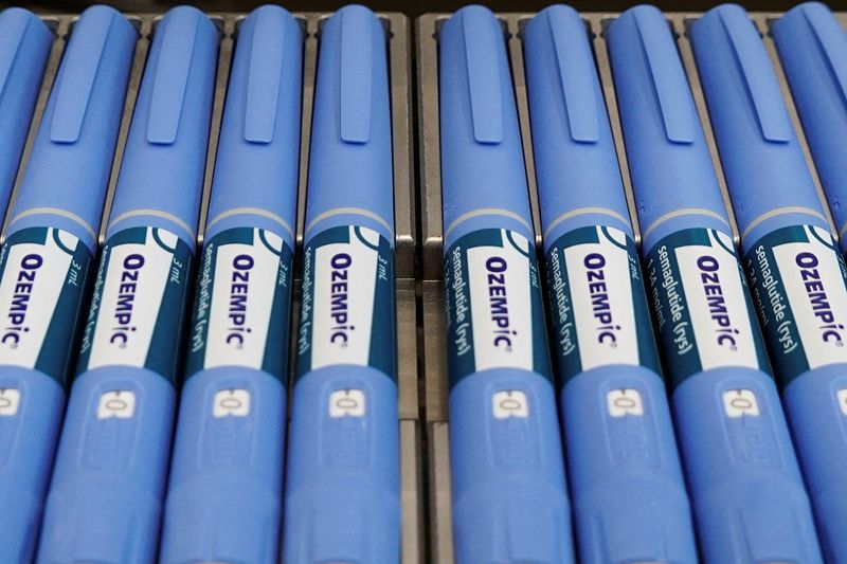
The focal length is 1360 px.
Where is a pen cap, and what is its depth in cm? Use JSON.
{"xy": [661, 130], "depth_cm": 27.5}
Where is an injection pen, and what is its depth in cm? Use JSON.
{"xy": [136, 315], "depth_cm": 23.8}
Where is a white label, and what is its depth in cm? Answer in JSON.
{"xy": [602, 302], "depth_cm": 24.1}
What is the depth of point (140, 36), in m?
0.306
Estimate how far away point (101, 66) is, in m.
0.284
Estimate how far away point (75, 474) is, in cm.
22.1
